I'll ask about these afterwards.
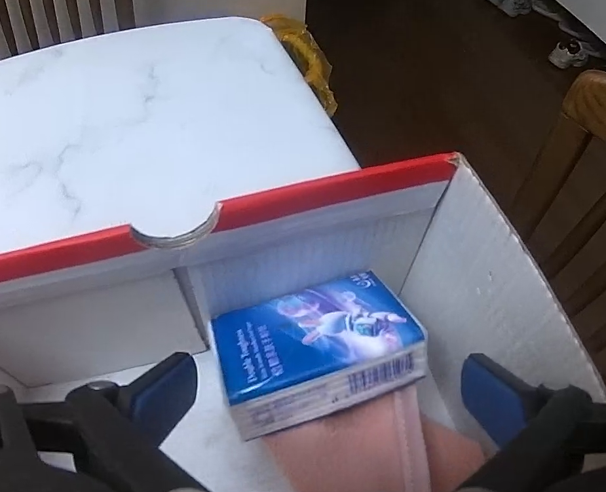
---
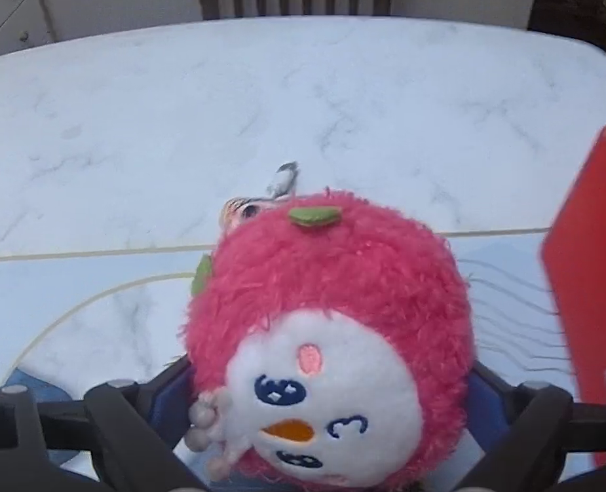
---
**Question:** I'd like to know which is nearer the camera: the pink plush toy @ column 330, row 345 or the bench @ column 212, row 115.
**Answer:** the pink plush toy

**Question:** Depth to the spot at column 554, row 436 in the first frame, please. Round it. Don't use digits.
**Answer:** seven centimetres

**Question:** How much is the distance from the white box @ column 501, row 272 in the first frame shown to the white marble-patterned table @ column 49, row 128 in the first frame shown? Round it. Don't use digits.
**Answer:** thirty centimetres

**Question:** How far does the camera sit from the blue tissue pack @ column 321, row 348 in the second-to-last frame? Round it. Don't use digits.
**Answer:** sixteen centimetres

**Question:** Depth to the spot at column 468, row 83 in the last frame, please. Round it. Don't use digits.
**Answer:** thirty-nine centimetres

